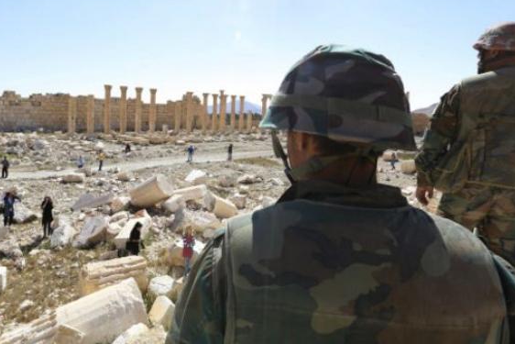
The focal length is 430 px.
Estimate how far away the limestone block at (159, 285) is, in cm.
554.1
